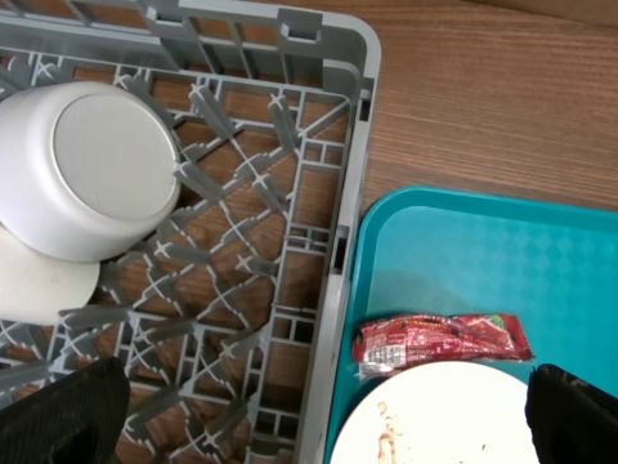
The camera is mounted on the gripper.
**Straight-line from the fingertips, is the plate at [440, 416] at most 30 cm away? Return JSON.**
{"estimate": true}

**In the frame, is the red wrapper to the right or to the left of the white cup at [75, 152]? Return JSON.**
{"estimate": "right"}

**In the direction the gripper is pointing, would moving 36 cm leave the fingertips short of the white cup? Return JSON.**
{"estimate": false}

